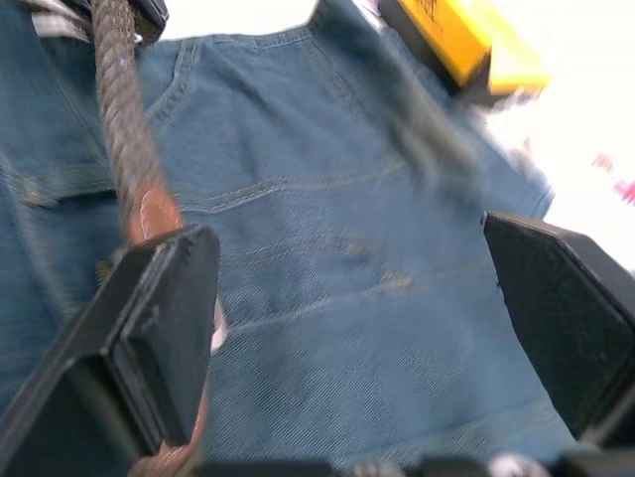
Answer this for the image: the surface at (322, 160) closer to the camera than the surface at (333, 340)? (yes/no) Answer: No
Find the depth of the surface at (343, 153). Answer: The camera is 280 millimeters from the surface at (343, 153).
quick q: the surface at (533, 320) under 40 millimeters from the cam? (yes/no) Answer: No
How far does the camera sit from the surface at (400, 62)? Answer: Depth: 337 millimeters.
